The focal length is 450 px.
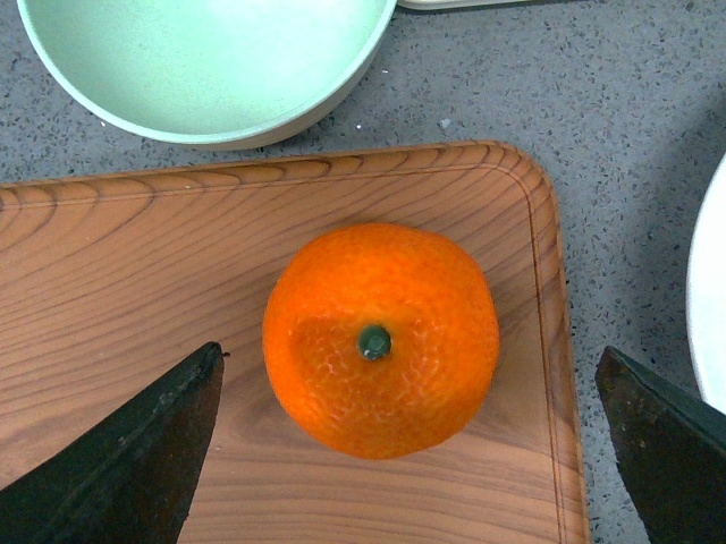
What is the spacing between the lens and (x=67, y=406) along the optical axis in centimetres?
19.1

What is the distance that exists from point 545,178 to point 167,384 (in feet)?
0.550

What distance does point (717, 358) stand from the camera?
0.155m

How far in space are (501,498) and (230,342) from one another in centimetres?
12.6

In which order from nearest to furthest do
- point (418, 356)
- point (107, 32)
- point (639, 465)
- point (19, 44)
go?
1. point (639, 465)
2. point (418, 356)
3. point (107, 32)
4. point (19, 44)

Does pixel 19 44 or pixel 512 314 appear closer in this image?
pixel 512 314

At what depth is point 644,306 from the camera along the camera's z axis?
188 millimetres

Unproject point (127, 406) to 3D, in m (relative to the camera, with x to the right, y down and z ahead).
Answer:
(-0.040, 0.022, 0.077)

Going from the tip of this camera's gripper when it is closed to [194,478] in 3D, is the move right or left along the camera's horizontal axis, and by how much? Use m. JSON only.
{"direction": "left", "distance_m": 0.043}

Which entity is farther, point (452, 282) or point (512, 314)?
point (512, 314)

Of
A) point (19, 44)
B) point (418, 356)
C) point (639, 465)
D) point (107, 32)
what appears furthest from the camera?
point (19, 44)

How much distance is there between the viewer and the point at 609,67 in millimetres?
202

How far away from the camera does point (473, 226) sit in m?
0.188

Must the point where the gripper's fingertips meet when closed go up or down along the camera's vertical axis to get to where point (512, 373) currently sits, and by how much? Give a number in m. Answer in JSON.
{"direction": "down", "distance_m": 0.020}

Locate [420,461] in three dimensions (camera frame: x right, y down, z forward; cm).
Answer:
(2.3, 7.4, 18.1)

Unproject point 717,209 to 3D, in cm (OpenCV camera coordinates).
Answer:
(12.5, -2.4, 15.8)

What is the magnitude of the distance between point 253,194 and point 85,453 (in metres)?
0.141

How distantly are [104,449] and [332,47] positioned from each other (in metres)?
0.180

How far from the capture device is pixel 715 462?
0.070 metres

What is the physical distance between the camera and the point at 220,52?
8.04 inches

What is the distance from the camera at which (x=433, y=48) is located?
0.676 feet

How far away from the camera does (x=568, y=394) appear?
0.179m

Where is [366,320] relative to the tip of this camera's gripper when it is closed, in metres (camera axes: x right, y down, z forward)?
(-0.009, -0.008, 0.017)

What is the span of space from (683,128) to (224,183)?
0.202 meters

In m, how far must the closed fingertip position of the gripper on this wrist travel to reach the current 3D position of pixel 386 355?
0.016

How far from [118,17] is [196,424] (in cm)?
18.4

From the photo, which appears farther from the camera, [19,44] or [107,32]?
[19,44]
